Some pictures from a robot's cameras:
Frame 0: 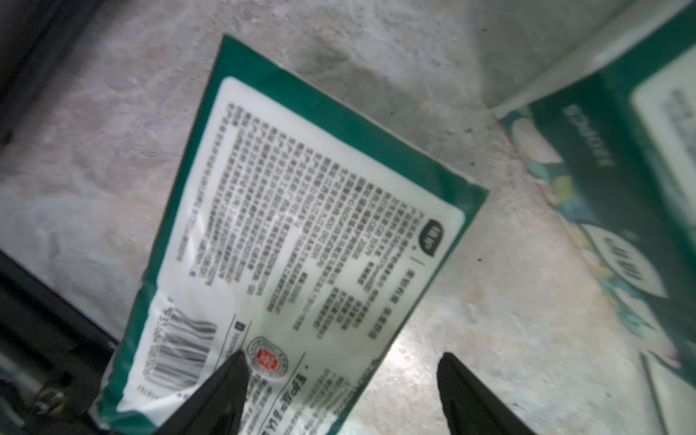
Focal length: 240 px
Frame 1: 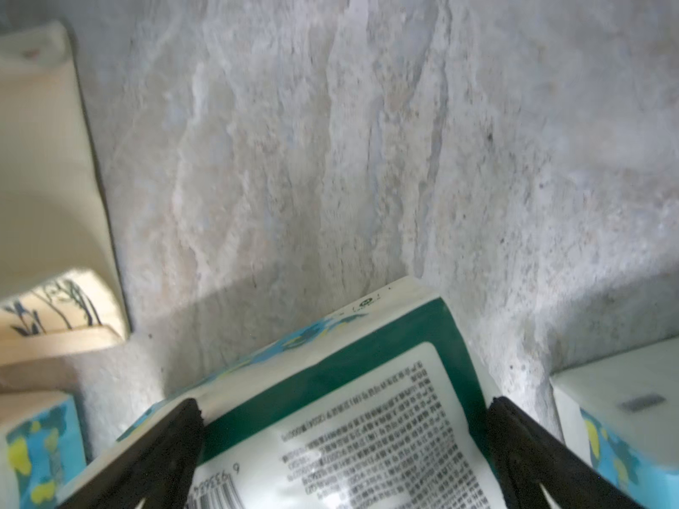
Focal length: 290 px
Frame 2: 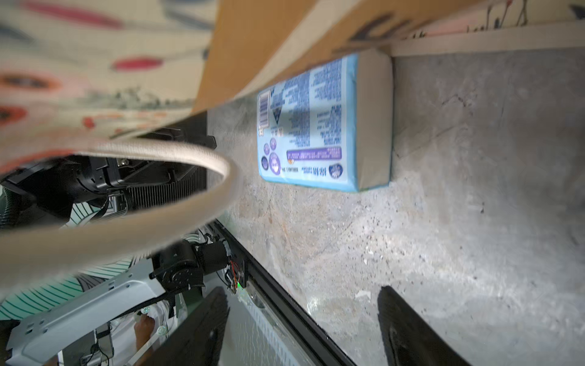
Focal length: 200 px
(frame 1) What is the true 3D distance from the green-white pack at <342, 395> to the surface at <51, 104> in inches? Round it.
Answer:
~7 inches
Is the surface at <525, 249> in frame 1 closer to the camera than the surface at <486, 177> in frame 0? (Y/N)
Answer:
N
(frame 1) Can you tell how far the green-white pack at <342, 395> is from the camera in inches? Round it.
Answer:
~3 inches
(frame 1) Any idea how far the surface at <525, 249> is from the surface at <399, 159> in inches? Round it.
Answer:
~3 inches
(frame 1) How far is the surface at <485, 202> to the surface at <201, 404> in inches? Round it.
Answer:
~6 inches
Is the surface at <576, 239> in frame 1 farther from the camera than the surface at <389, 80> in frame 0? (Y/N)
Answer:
Y
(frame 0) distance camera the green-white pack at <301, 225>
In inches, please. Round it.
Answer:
~3 inches
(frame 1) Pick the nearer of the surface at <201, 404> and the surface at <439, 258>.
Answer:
the surface at <201, 404>
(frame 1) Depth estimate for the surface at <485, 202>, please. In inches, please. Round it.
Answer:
~6 inches
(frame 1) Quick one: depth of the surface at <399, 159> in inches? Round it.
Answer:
~5 inches
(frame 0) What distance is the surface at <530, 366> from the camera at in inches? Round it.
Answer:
~5 inches
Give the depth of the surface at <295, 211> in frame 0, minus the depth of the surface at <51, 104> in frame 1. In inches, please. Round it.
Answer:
-2 inches
